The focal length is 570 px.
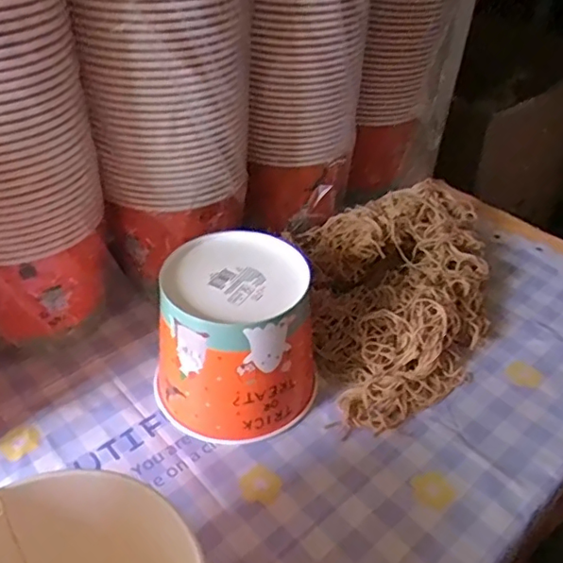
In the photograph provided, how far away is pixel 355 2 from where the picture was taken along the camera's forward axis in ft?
1.909

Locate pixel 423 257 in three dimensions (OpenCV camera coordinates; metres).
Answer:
(0.169, -0.029, 0.680)

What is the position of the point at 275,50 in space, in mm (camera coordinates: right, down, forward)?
(-6, -234, 579)

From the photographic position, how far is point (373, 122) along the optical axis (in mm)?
808

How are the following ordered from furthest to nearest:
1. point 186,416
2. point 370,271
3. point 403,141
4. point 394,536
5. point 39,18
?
point 403,141 > point 370,271 > point 186,416 > point 394,536 > point 39,18

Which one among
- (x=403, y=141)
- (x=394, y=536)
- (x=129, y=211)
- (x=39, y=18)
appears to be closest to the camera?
(x=39, y=18)

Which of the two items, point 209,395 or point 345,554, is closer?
point 345,554

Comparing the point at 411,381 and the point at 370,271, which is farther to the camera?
the point at 370,271

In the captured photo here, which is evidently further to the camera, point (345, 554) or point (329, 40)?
point (329, 40)

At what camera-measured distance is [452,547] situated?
45.9cm

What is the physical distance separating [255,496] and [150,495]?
0.164m

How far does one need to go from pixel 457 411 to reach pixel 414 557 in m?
0.163

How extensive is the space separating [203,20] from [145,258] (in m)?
0.265

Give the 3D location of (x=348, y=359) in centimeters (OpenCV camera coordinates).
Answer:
(7.0, 8.2, 59.9)

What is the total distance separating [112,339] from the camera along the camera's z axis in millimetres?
628

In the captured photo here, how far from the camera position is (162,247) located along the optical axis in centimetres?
61.8

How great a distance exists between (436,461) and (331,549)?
0.431ft

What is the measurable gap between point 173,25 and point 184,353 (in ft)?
0.897

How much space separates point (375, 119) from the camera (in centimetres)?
80.4

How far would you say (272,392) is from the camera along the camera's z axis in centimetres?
50.8

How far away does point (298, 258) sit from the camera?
526mm

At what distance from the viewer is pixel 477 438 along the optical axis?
54.6 cm

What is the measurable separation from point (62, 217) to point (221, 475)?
0.268 m
